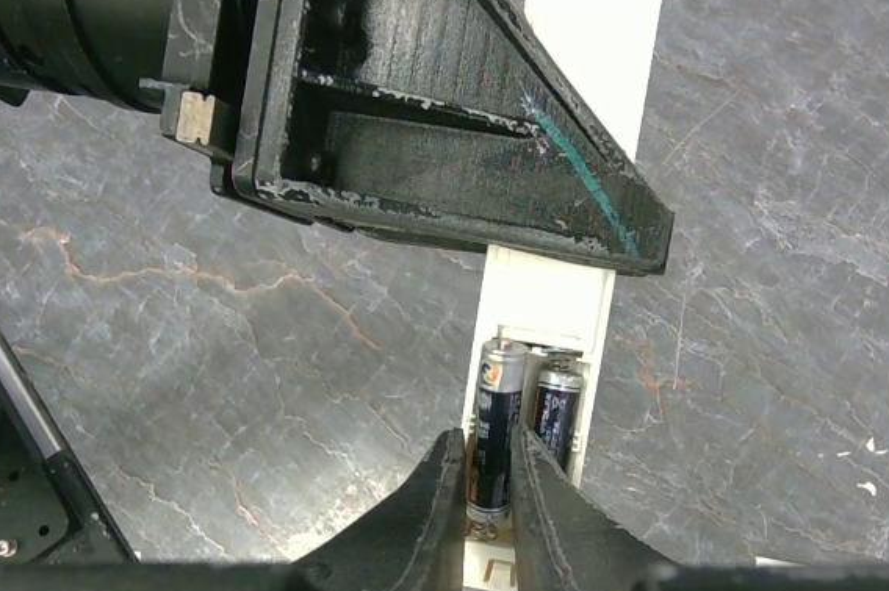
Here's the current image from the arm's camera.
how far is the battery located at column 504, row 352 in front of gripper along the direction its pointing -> Around 0.6 inches.
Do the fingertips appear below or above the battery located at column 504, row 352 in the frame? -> Below.
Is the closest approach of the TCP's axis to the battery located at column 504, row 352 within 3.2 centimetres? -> Yes.
